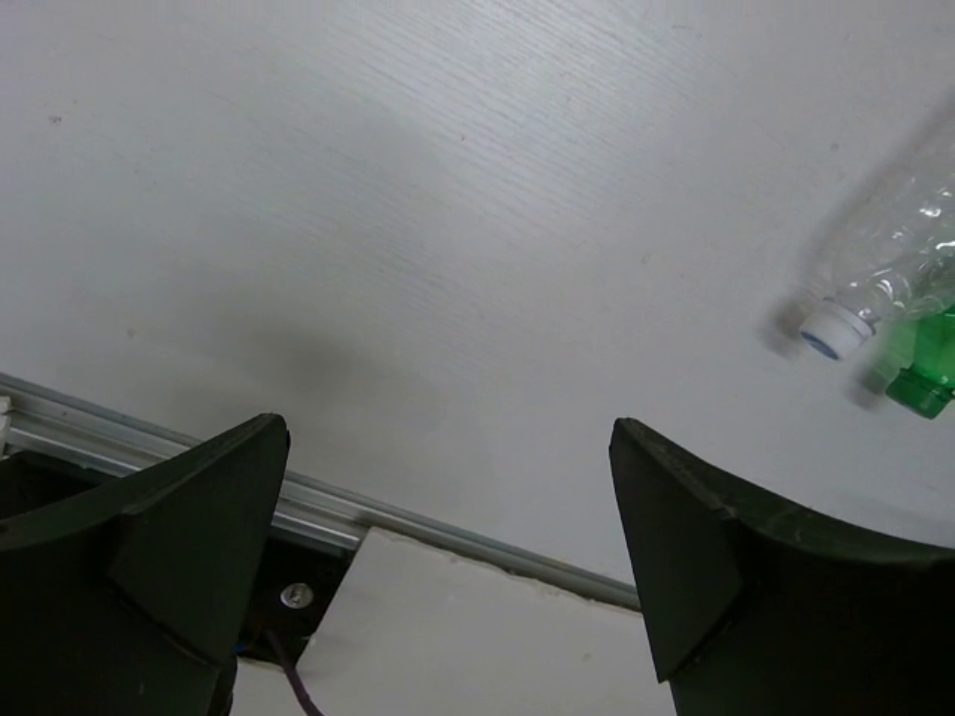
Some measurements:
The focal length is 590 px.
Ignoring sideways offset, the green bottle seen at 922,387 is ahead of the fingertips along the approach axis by 130 millimetres.
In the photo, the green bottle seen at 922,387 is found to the right of the gripper.
